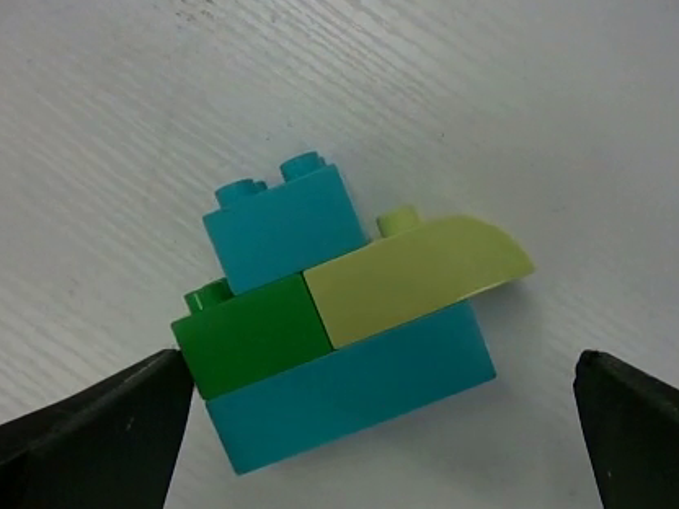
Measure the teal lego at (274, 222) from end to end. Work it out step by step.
Physical span ≈ 3.1 cm
Endpoints: (213, 247), (347, 194)
Apparent span = √((347 − 213)² + (247 − 194)²) = 144 px
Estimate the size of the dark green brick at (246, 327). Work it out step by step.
Physical span ≈ 3.1 cm
Endpoints: (183, 353), (312, 301)
Apparent span = √((312 − 183)² + (353 − 301)²) = 139 px
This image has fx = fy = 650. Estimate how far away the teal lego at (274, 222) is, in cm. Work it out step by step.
Depth = focal length × physical span / apparent span = 650 × 3.1 / 144 = 14.0 cm
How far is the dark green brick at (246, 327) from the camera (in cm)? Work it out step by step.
Depth = focal length × physical span / apparent span = 650 × 3.1 / 139 = 14.5 cm
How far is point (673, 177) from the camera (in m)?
0.170
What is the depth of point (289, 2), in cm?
16.4
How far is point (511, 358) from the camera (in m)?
0.175
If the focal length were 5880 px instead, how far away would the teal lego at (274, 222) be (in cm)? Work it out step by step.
Depth = focal length × physical span / apparent span = 5880 × 3.1 / 144 = 126.6 cm
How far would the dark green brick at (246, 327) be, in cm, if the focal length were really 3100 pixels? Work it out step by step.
Depth = focal length × physical span / apparent span = 3100 × 3.1 / 139 = 69.1 cm
